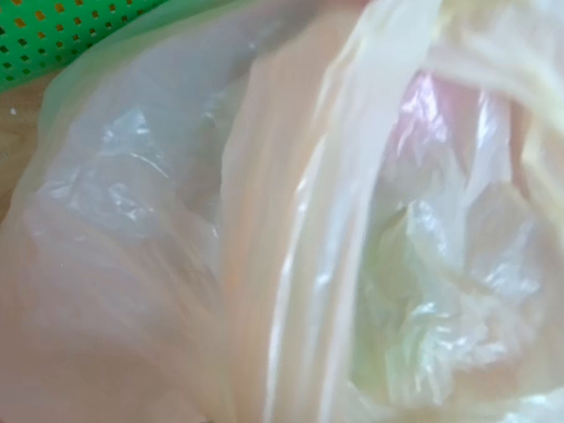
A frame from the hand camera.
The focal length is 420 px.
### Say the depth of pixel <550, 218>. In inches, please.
4.8

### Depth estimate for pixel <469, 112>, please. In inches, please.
4.6

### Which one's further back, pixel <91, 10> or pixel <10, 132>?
pixel <10, 132>

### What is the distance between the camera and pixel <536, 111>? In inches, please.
4.4

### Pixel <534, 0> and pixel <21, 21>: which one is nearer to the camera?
pixel <534, 0>

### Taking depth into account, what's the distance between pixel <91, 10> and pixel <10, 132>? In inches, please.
3.1

